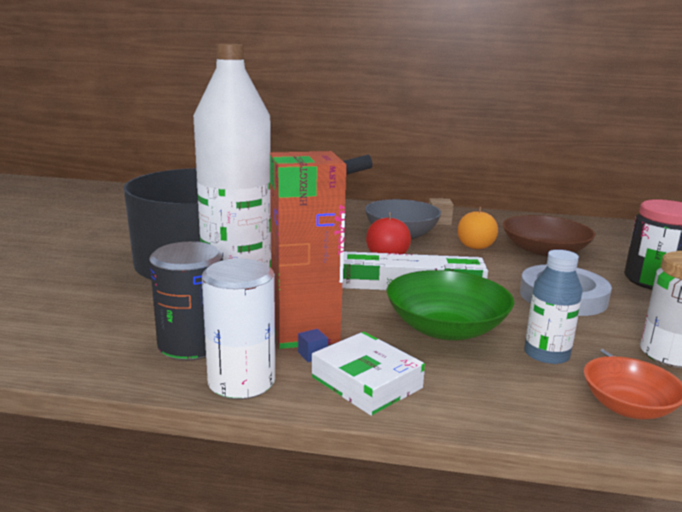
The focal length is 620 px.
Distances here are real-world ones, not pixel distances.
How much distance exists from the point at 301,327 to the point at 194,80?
2.561 ft

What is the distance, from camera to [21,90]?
134.4 centimetres

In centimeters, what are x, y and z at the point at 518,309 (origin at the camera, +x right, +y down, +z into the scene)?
(22.8, 6.8, 79.9)

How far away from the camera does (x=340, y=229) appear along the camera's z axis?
2.139 feet

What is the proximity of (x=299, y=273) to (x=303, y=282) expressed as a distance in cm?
1.1

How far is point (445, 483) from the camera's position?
4.804ft

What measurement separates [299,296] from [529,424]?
0.863 ft

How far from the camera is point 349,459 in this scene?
1.533 metres

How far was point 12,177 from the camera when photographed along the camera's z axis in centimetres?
133.6

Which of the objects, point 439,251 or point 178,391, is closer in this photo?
point 178,391

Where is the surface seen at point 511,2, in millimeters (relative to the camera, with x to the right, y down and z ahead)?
(311, -460, 1131)

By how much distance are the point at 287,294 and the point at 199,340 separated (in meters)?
0.103

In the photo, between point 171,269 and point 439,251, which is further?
point 439,251

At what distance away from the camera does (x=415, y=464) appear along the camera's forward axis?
55.4 cm

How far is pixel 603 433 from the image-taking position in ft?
1.845

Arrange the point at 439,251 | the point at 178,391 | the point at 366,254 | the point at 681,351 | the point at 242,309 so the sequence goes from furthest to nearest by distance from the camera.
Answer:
the point at 439,251 > the point at 366,254 > the point at 681,351 > the point at 178,391 > the point at 242,309

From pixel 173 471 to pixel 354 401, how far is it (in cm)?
104.4

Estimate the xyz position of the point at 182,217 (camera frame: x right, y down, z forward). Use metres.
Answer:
(-0.205, -0.050, 0.801)

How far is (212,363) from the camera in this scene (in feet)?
1.922

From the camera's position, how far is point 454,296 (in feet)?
2.594

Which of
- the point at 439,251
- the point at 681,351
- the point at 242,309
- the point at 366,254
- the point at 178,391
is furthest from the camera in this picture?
the point at 439,251

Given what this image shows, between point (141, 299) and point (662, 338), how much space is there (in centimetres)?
61.4
